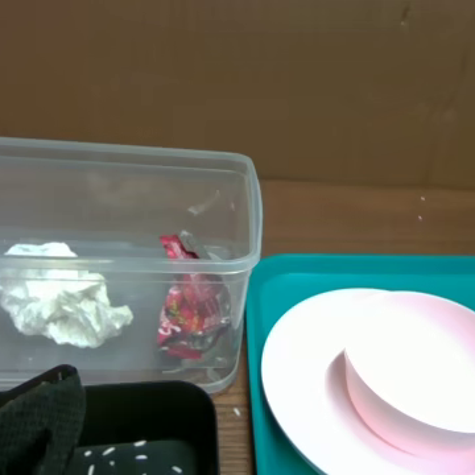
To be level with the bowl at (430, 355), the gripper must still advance 176 millimetres.
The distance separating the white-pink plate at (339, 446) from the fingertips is 187 millimetres.
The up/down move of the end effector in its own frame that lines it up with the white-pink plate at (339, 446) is 152 millimetres down.
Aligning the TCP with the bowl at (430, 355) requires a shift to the right.
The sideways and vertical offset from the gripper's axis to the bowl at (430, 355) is 105 millimetres right and 145 millimetres down.
